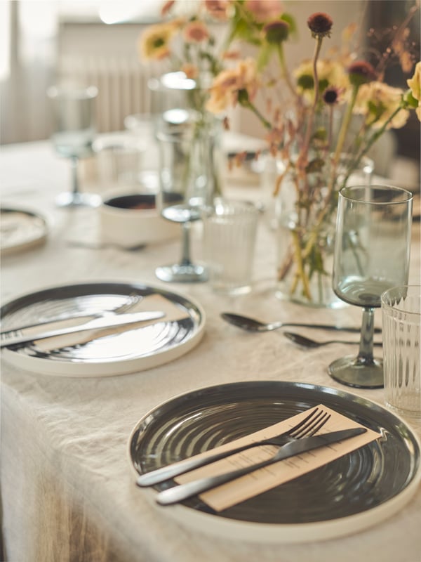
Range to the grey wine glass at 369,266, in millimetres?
From the lens, the grey wine glass at 369,266 is about 1143 mm away.
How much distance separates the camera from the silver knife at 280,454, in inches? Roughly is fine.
The silver knife at 280,454 lies at roughly 37 in from the camera.
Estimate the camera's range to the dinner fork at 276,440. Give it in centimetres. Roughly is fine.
From the viewpoint of this photo, the dinner fork at 276,440 is 95 cm away.
